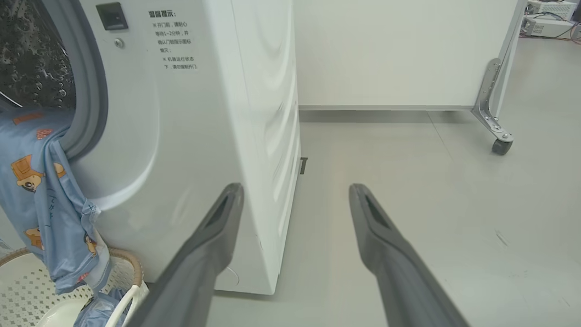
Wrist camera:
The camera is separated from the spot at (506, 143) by 31.1 in.
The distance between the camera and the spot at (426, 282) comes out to 2.7 in.
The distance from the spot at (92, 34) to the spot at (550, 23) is 124.8 in.
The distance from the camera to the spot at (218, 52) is 9.2 in.
